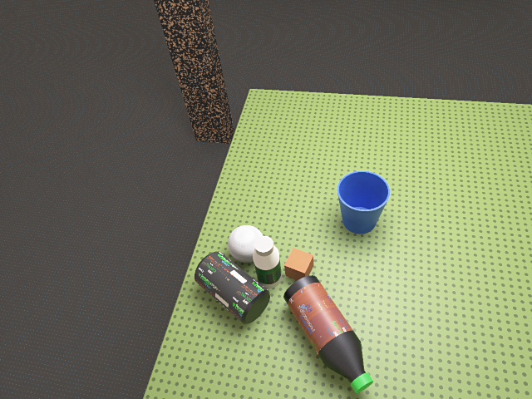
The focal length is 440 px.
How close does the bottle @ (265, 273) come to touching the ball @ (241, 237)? 0.9 cm
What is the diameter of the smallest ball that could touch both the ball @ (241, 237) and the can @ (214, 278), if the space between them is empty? 1.0 cm
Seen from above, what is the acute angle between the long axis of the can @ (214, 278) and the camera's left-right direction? 43 degrees
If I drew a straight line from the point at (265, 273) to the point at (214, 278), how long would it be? 8.5 cm
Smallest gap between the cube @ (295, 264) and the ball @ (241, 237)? 4.9 cm
